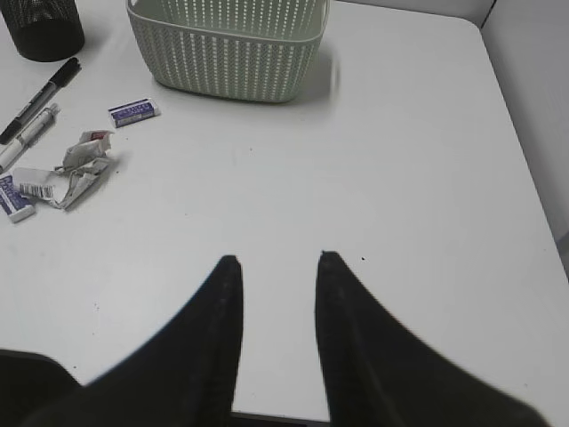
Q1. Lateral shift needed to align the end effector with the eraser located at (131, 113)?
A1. 5.9 in left.

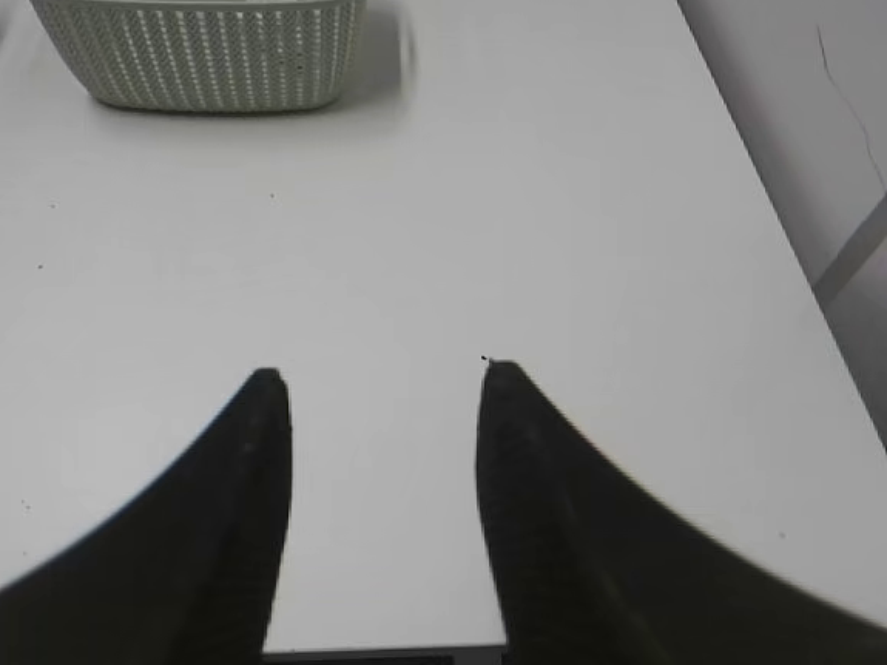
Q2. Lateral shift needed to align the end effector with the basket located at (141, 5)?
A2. 5.1 in left.

